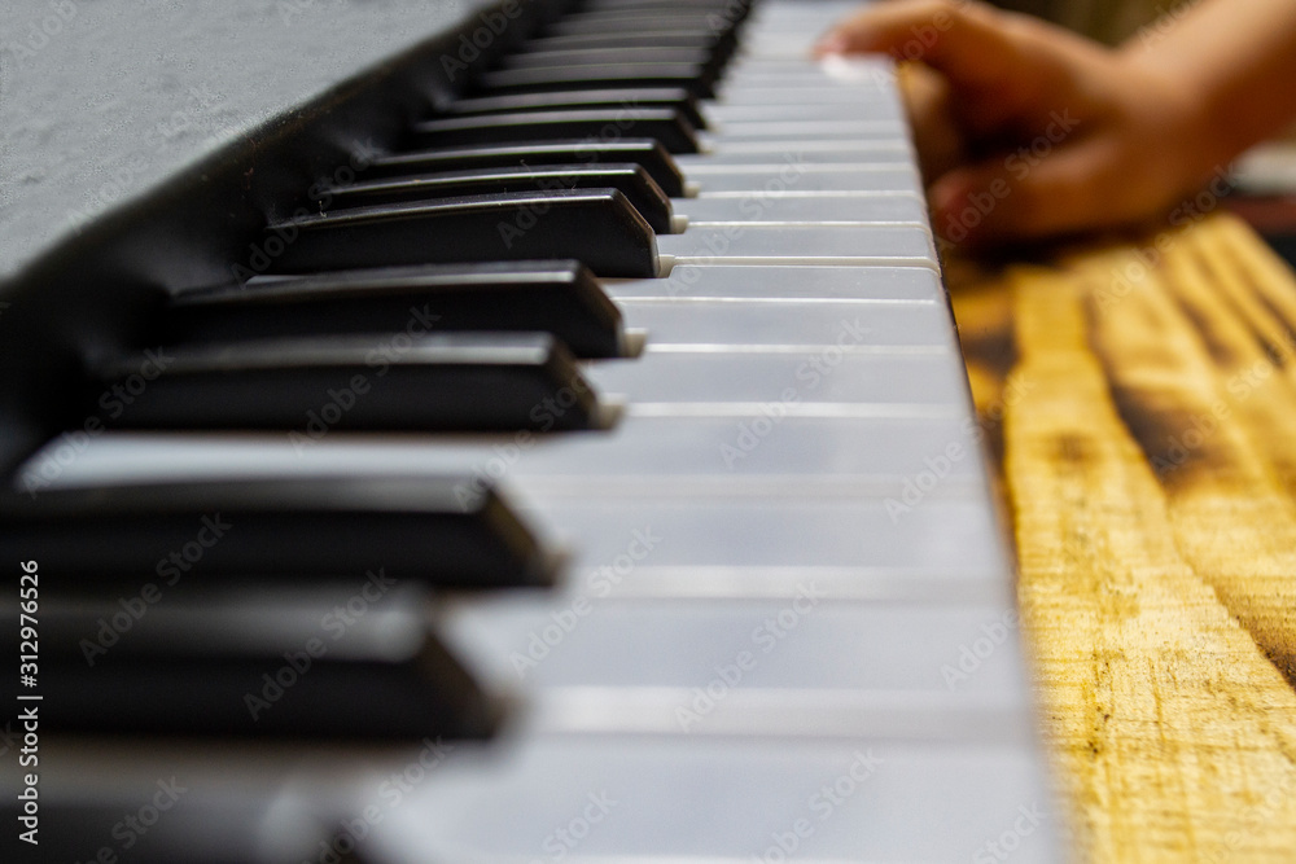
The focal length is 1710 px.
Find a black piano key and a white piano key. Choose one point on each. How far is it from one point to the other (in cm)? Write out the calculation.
Black piano key: pixel (363, 384), depth ≈ 25.2 cm
White piano key: pixel (599, 459), depth ≈ 24.4 cm
Offset in the image plane ≈ 3.7 cm
Depth offset = 25.2 - 24.4 = 0.8 cm
Total distance = √(offset in the image plane² + depth offset²) = √(3.7² + 0.8²) = 3.8 cm
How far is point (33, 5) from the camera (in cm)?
32.5
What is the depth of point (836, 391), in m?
0.256
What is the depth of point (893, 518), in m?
0.225
